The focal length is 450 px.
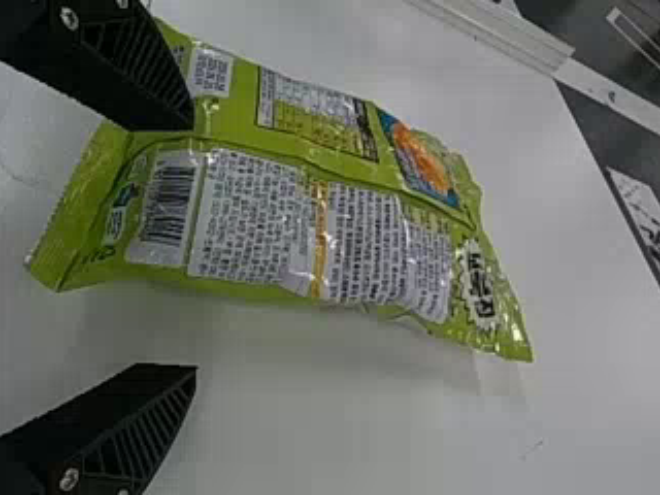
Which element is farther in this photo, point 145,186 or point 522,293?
point 522,293

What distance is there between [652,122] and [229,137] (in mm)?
4275

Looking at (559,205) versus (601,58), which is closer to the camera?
(559,205)

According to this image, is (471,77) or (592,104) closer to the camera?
(471,77)

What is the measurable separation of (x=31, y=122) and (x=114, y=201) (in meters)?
0.08

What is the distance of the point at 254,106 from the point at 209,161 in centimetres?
4.2

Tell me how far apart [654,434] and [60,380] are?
353 mm

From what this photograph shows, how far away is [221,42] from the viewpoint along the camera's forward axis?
333 millimetres

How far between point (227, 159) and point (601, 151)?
2.98m

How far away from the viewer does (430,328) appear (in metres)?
0.23

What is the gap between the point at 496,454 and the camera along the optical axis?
0.764 ft

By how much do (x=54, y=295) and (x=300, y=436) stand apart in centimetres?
11.8

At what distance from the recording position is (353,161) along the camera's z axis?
0.23m

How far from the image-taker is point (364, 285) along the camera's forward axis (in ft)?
0.67

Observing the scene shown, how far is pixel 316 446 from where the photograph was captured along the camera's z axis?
19.9cm

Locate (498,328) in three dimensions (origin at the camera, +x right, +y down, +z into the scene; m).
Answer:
(0.094, 0.045, 0.243)

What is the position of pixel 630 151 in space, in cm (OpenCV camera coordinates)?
(198.1, -63.4, 281.1)

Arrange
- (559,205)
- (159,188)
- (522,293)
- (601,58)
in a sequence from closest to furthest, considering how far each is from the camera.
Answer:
(159,188)
(522,293)
(559,205)
(601,58)

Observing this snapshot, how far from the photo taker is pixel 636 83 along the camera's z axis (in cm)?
391.5

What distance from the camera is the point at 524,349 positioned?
0.25 meters

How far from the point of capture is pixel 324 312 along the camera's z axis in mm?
238

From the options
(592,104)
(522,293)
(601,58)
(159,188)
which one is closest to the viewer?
(159,188)

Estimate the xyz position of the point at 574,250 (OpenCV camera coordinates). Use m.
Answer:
(0.214, 0.003, 0.378)
